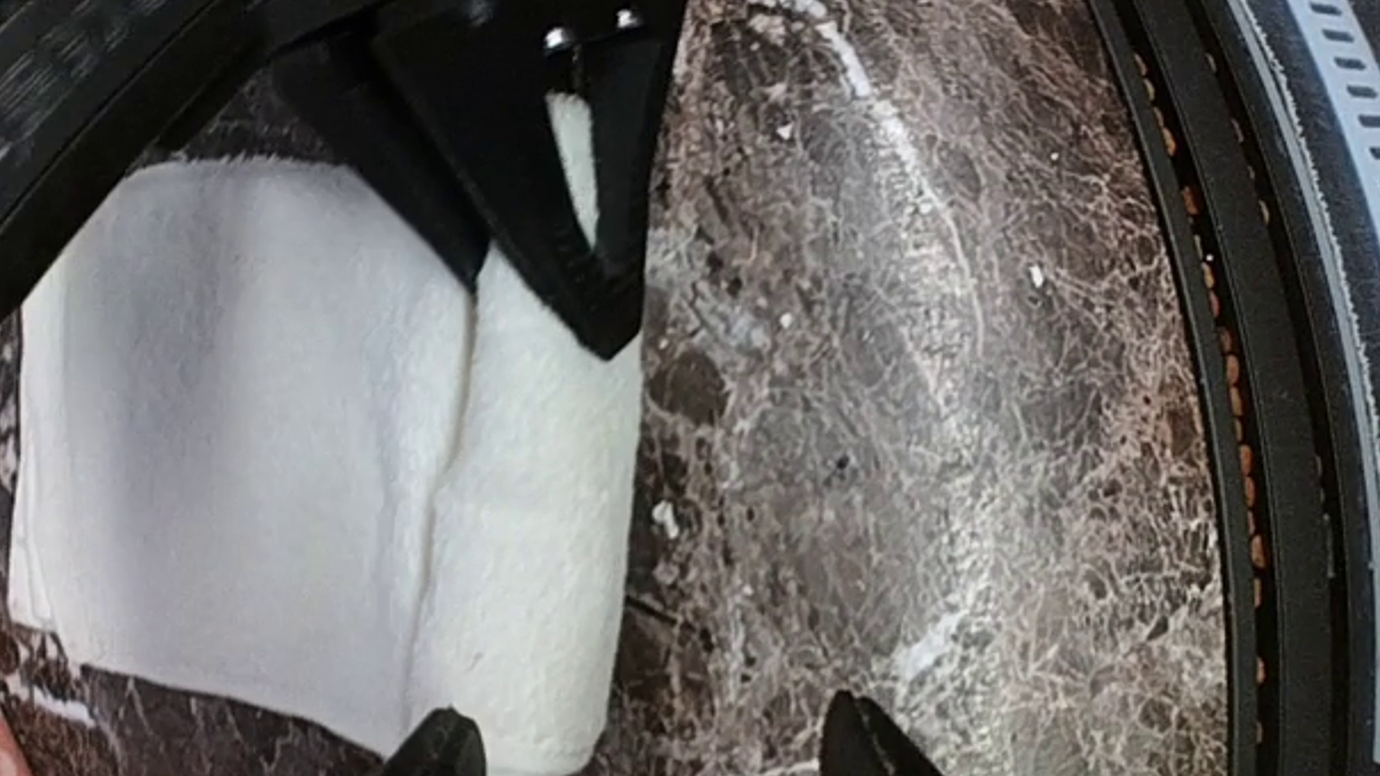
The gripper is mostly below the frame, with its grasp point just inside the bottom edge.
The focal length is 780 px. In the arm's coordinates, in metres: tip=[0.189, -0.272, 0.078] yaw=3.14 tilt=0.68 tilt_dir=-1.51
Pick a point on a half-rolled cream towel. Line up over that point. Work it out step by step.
Half-rolled cream towel: at (322, 494)
Where the gripper would land: (668, 659)
Error right in the picture ≈ -0.076 m
Error up in the picture ≈ 0.036 m
Picture right, in the arm's axes = (cos(yaw), sin(yaw)) = (cos(3.14), sin(3.14)) = (-1.000, 0.002)
Picture up, in the arm's axes = (-sin(yaw), cos(yaw)) = (-0.002, -1.000)
Move = error right * picture right + error up * picture up = -0.076 * (-1.000, 0.002) + 0.036 * (-0.002, -1.000) = (0.076, -0.036) m
Target = tip + move = (0.189, -0.272) + (0.076, -0.036) = (0.265, -0.308) m
Length of the move = sqrt(0.076^2 + (-0.036)^2) = 0.084 m
Lined up before the move (within 0.02 m)? 0.084 >= 0.02, so no
